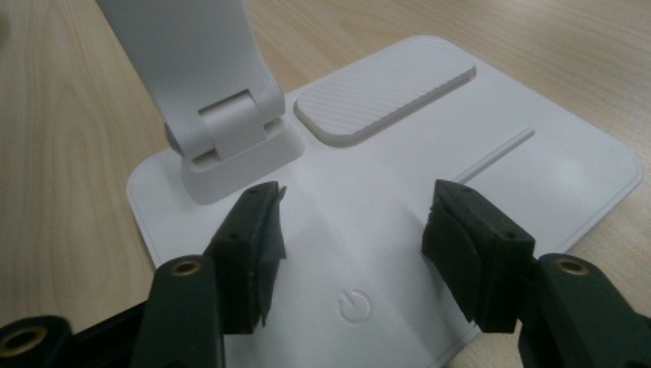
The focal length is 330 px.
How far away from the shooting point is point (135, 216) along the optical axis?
118 millimetres

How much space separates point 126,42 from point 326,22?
0.168 meters

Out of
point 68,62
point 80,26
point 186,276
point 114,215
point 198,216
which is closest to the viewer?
point 186,276

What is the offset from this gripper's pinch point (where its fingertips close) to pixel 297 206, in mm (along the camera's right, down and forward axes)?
(-19, -1, 5)

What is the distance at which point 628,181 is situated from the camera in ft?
0.386

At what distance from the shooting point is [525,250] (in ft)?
0.216

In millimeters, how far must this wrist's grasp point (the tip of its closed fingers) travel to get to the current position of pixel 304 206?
17

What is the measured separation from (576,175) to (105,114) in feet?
0.744

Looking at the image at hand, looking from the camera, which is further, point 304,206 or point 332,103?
point 332,103

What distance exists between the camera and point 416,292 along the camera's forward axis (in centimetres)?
9.8

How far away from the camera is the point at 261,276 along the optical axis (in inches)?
2.90

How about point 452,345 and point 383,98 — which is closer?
point 452,345

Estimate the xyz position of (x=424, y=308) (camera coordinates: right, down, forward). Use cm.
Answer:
(2.9, 3.5, 9.5)

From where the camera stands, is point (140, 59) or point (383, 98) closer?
point (140, 59)

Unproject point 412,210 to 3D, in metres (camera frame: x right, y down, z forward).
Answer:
(0.030, 0.009, 0.114)

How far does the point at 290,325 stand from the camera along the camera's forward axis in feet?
0.307

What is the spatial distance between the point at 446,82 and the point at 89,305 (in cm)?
16.7

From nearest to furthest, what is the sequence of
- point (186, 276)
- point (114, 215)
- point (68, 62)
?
point (186, 276)
point (114, 215)
point (68, 62)

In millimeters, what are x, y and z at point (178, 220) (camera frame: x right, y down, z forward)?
(-51, 12, 116)

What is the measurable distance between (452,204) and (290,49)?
6.58 inches

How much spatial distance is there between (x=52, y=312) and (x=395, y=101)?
0.498 ft

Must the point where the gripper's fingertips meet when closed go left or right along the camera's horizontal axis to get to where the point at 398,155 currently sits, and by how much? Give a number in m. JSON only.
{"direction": "right", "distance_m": 0.020}

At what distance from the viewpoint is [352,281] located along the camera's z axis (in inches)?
3.96

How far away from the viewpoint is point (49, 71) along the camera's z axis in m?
0.216

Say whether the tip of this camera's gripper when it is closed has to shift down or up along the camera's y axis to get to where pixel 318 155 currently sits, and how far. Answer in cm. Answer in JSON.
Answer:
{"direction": "up", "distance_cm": 2.0}

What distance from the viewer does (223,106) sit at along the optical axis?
0.108 m
